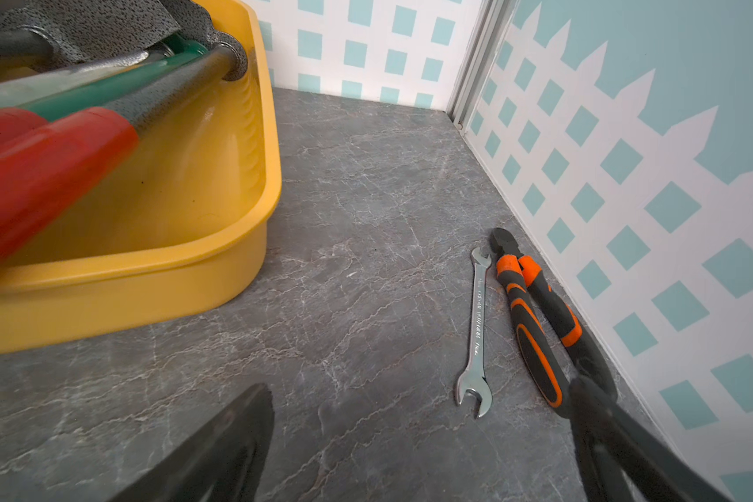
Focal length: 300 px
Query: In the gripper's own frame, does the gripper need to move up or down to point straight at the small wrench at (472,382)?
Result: down
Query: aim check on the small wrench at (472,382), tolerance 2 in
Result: no
